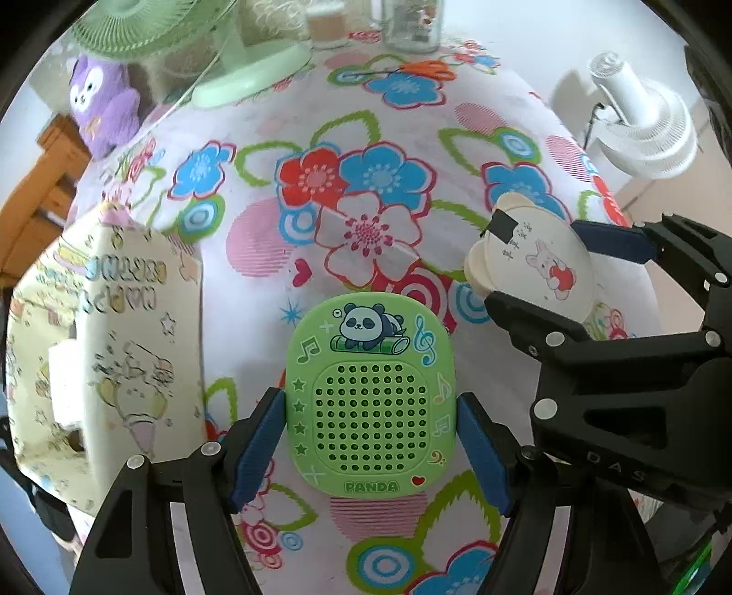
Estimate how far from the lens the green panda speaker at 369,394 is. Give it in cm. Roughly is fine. 11
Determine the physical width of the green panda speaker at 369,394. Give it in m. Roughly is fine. 0.07
